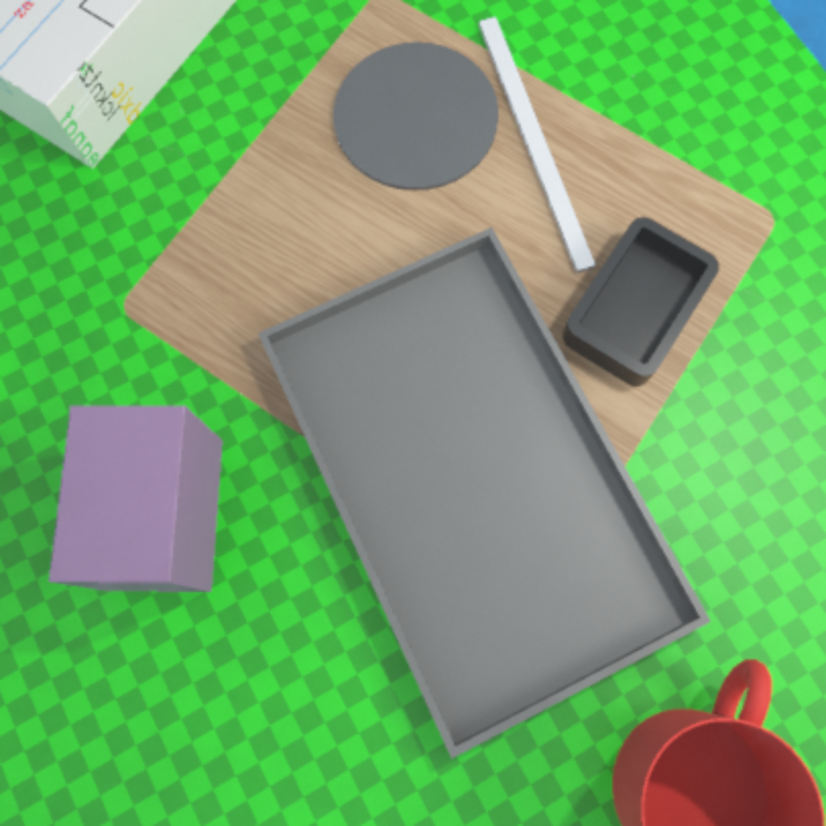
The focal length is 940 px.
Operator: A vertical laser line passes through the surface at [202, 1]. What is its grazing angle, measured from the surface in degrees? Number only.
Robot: 0
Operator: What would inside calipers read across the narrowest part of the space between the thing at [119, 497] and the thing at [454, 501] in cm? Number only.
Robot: 4.1
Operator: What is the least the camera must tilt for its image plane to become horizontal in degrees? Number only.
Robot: 13
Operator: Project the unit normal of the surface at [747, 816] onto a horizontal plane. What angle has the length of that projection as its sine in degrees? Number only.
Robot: 0
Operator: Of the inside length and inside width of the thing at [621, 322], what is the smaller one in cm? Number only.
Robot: 4.1
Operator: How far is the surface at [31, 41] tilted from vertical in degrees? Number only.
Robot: 90
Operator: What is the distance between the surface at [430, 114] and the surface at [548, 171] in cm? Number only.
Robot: 7.7
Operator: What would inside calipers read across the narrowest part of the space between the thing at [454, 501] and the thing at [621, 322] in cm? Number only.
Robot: 0.8
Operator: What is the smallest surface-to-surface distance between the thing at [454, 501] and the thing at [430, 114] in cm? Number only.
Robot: 4.1
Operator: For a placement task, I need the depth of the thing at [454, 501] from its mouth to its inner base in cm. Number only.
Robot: 1.4
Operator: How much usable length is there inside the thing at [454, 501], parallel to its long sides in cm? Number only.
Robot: 22.2
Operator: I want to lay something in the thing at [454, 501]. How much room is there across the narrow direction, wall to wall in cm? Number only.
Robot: 13.1
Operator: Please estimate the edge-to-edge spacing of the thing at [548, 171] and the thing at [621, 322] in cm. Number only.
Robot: 0.5
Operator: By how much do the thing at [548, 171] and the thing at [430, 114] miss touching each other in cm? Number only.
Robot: 0.7
